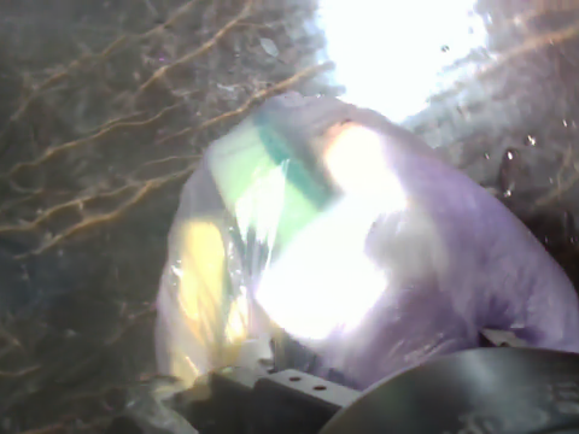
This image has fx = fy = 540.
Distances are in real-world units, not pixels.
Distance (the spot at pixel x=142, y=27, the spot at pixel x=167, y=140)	6 centimetres
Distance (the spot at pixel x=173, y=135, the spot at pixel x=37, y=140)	8 centimetres
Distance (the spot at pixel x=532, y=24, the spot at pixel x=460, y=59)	4 centimetres
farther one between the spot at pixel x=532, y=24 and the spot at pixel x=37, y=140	the spot at pixel x=37, y=140
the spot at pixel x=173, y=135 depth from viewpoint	31 centimetres
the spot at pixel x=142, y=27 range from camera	30 centimetres
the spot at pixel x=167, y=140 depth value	31 centimetres
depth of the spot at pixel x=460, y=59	28 centimetres
